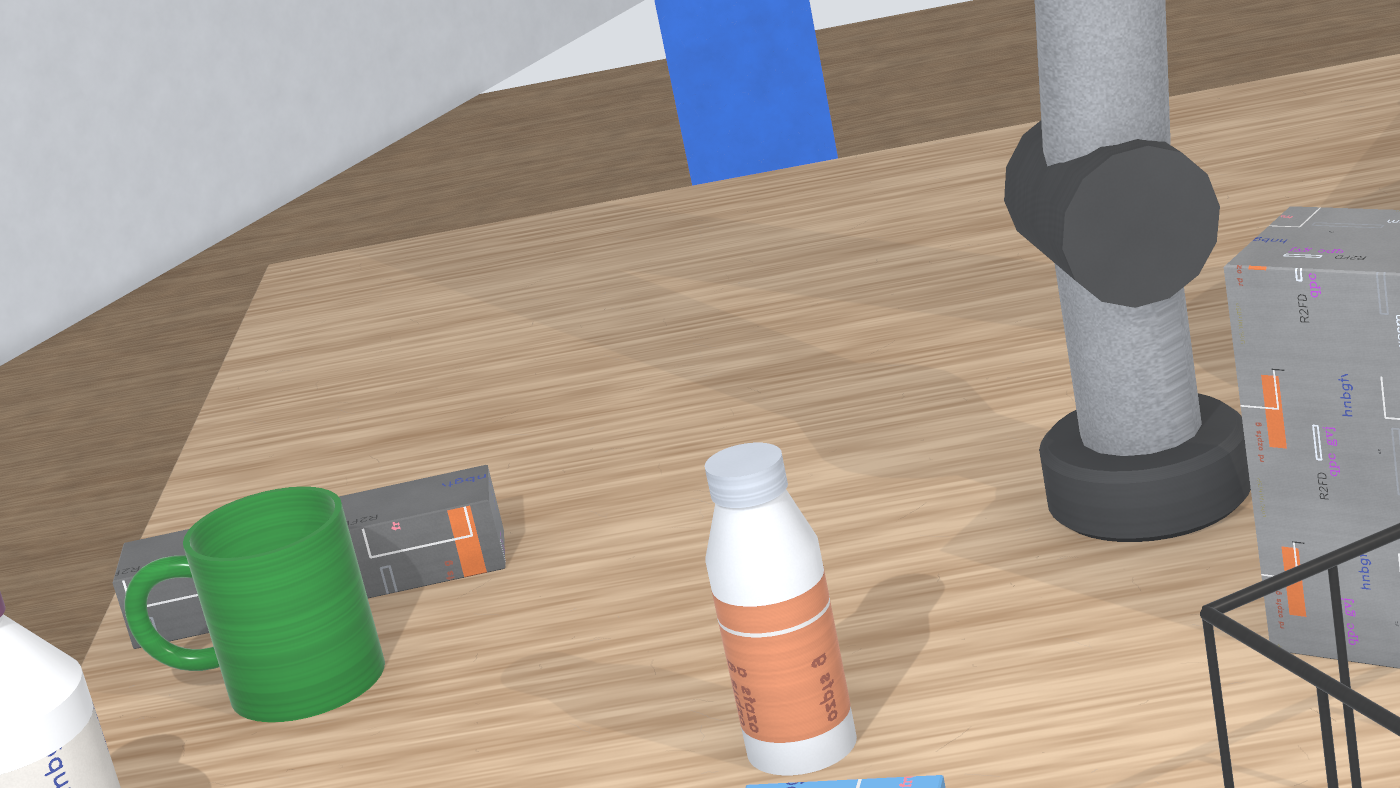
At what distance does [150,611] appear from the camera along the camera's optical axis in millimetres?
1210

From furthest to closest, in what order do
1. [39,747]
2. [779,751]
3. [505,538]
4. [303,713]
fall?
[505,538] → [303,713] → [779,751] → [39,747]

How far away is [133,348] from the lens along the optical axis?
433.7 centimetres

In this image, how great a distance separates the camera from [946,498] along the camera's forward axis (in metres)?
1.197

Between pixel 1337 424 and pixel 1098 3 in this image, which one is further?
pixel 1098 3

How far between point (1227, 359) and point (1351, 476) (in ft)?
1.085

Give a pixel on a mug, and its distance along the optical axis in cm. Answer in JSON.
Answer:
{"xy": [272, 605], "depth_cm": 109.7}

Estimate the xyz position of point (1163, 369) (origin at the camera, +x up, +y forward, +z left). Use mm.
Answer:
(11, 1105, -202)

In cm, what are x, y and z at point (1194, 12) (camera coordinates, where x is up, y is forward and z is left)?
(74.8, 497.0, -97.0)

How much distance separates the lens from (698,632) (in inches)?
44.14

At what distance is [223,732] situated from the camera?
3.679 feet

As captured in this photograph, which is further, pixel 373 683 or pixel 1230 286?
pixel 373 683

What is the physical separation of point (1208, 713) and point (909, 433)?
0.327m

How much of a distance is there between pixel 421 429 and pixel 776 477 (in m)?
0.484

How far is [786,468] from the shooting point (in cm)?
126.4

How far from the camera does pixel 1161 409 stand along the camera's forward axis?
1111mm

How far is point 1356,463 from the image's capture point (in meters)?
0.952

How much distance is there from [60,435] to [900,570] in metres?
3.077
